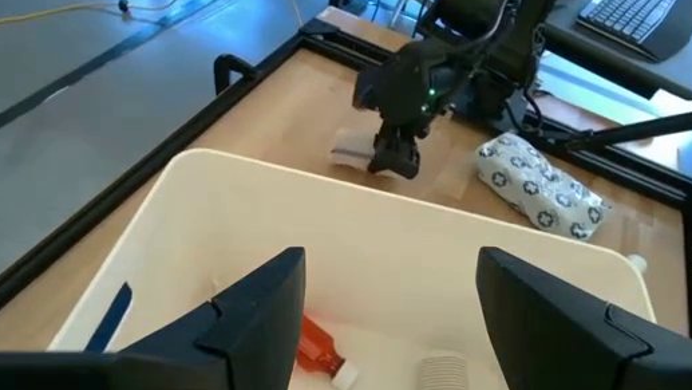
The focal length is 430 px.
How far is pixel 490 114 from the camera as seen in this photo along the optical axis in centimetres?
74.1

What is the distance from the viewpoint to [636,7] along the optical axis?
958mm

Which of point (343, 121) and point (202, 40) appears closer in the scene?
point (343, 121)

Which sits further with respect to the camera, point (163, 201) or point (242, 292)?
point (163, 201)

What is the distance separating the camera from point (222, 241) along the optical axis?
40.7 centimetres

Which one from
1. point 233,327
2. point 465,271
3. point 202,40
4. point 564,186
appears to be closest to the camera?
point 233,327

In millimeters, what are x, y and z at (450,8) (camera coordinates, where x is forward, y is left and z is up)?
(463, -112, 200)

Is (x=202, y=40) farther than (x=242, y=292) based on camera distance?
Yes

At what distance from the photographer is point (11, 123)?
1654mm

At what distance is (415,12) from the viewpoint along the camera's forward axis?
2.626 m

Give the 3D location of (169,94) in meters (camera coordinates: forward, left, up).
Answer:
(1.904, 0.786, 0.447)

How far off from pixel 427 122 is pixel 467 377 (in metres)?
0.299

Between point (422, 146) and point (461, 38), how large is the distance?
0.831 feet

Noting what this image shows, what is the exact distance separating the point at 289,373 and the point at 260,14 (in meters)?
2.615

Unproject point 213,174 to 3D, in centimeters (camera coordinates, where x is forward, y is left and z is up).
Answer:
(34.7, 10.7, 1.6)

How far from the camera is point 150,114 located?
71.21 inches

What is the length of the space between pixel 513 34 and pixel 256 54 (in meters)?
1.780

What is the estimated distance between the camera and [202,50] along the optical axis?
2145 mm

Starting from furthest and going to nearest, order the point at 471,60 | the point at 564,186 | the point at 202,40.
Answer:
the point at 202,40 > the point at 564,186 > the point at 471,60

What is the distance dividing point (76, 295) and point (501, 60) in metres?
0.648

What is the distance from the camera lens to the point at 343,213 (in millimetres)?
359

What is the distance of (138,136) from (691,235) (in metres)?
1.758

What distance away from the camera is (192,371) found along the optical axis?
4.9 cm
